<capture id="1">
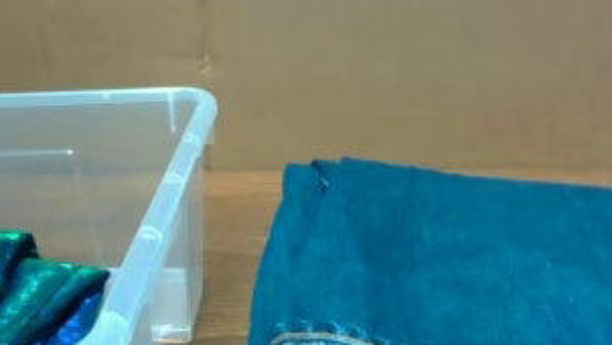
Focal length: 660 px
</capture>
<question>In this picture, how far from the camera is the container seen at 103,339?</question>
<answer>0.194 metres</answer>
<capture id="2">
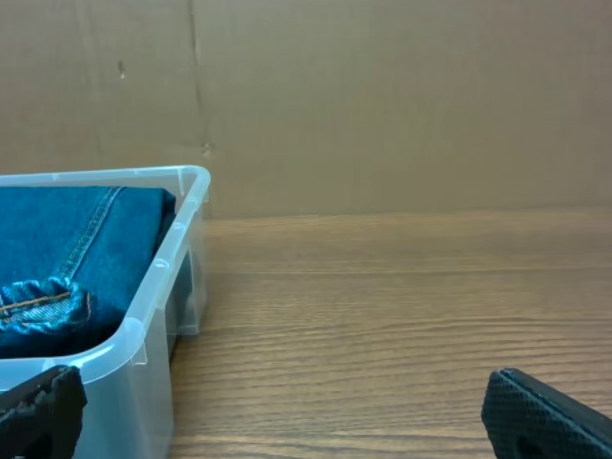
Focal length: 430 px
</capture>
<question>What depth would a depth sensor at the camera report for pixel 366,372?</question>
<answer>0.349 metres</answer>
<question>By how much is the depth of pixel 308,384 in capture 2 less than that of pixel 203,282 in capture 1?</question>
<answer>0.116 metres</answer>
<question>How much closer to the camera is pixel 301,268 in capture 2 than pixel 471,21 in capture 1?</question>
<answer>0.090 metres</answer>
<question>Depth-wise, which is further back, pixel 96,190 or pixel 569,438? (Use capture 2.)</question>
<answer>Pixel 96,190</answer>
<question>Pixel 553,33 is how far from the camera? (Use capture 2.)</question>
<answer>0.561 metres</answer>
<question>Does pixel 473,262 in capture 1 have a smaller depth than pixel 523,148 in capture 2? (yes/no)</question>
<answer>Yes</answer>
